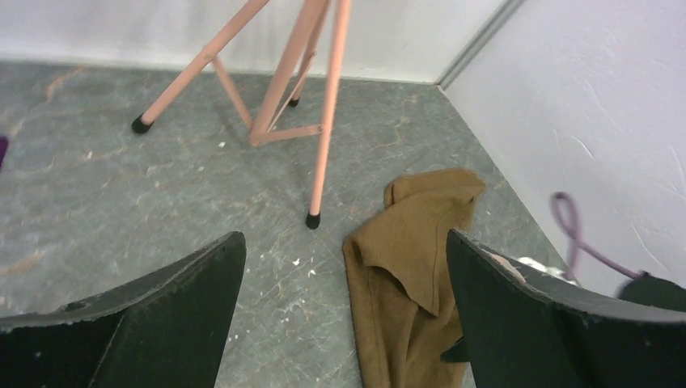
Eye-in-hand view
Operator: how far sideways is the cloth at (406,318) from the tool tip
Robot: Maybe 83 mm right.
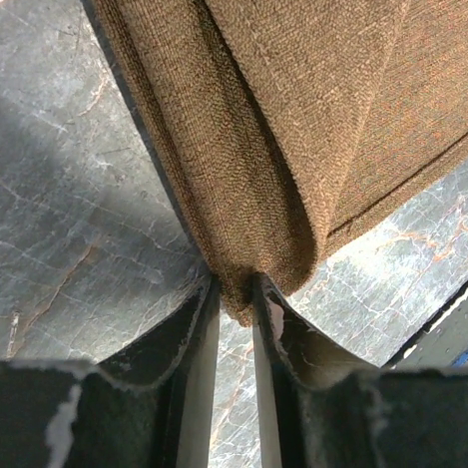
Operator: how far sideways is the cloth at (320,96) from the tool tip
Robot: Maybe 28 mm right.
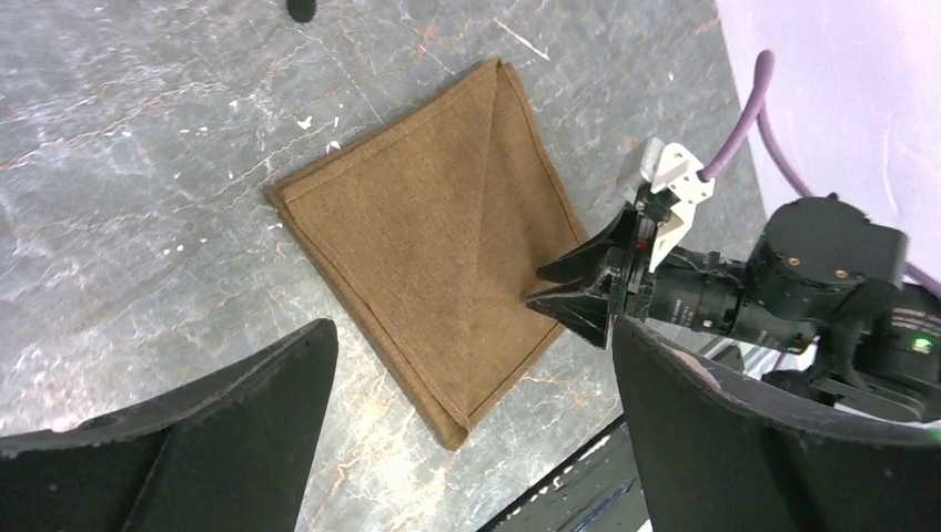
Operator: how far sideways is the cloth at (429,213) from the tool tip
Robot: Maybe 36 mm left.
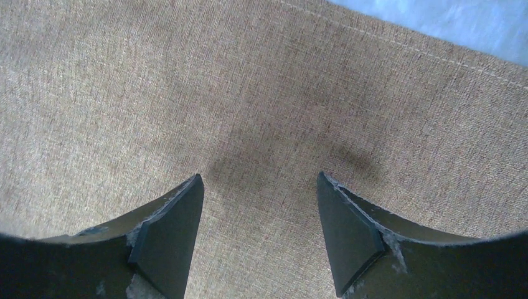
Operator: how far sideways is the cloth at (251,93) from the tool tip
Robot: Maybe 5 mm left.
